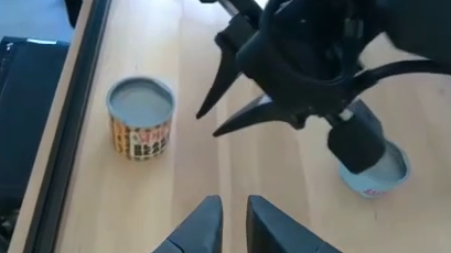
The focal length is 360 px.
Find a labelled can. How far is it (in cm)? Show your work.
Position in the image: (142, 124)
Opposite edges: (140, 77), (140, 160)
Size in pixels = 160 - 77 = 83 px
True size ≈ 8.4 cm
Depth = focal length * true size / size in pixels = 360 * 8.4 / 83 = 36.4 cm
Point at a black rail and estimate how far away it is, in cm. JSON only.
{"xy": [70, 112], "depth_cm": 37.7}
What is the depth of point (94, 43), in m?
0.445
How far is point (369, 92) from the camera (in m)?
0.484
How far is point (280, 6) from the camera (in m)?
0.192
